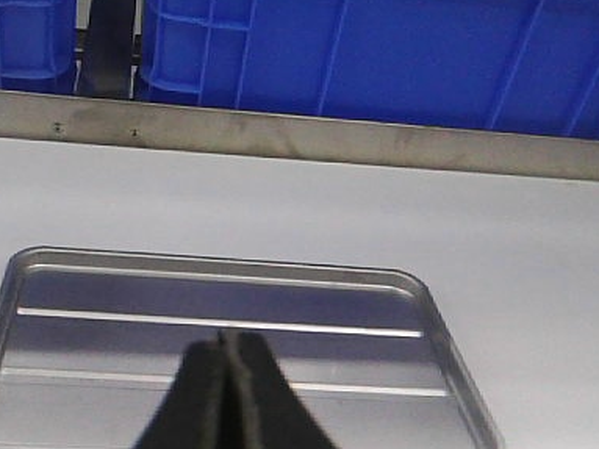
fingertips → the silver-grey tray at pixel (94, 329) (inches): 11
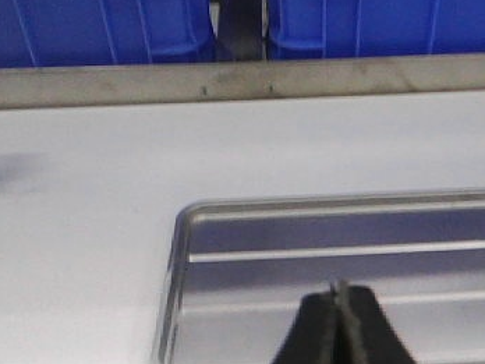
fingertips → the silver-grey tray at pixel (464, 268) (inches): 12
